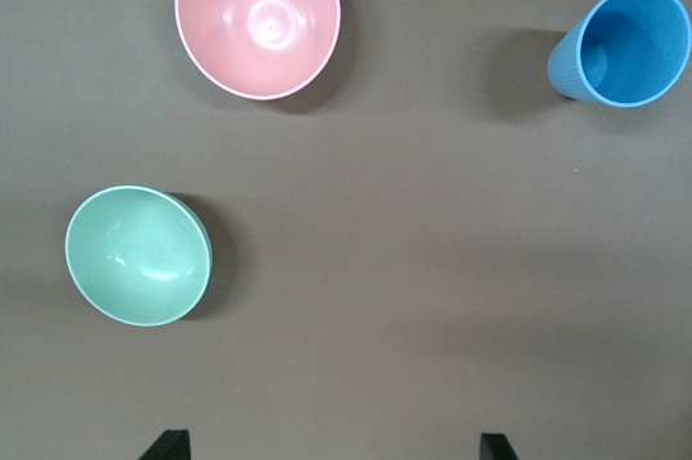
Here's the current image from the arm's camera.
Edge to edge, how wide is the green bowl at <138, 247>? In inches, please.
5.2 inches
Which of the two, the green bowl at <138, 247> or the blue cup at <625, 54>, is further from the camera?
the green bowl
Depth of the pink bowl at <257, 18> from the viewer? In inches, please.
17.2 inches
